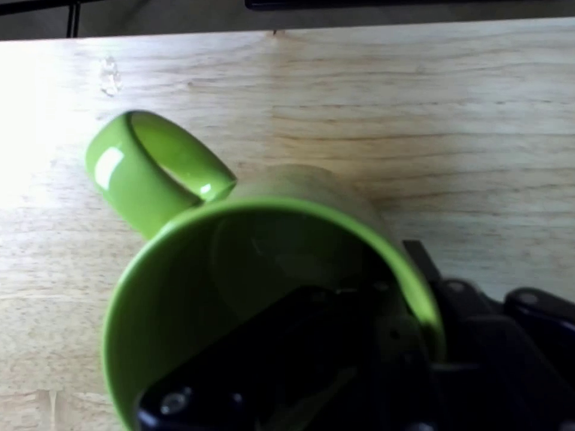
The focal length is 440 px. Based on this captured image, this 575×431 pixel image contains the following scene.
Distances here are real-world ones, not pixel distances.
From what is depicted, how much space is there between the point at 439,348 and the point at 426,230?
10.2 centimetres

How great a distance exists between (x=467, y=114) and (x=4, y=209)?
0.802ft

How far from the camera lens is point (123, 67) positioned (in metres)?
0.228

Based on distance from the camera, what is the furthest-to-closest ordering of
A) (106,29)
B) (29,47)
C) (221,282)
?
(106,29)
(29,47)
(221,282)

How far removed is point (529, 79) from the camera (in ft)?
0.631

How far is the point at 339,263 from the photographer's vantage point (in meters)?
0.196

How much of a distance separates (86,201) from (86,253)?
2.8 cm

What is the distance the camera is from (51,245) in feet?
0.802

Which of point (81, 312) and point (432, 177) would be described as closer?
point (432, 177)

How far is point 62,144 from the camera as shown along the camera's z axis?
23.8 cm

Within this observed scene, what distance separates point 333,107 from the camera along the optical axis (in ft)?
0.689

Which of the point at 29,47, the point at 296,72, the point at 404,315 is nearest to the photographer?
the point at 404,315

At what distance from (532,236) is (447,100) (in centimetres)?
7.5

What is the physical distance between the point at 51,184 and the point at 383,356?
8.42 inches

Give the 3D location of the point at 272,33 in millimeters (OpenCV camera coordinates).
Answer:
(-7, -88, 212)

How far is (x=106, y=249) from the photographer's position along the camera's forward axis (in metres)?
0.239

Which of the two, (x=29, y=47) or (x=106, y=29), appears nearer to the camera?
(x=29, y=47)

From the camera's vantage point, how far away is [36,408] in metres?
0.256

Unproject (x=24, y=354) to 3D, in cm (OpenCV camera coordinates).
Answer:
(-14.6, 7.7, 25.4)

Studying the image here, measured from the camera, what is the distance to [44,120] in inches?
9.40

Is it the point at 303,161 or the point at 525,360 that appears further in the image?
the point at 303,161

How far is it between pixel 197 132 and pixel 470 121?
5.18 inches

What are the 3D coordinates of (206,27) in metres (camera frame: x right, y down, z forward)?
(-0.165, -0.389, 0.923)
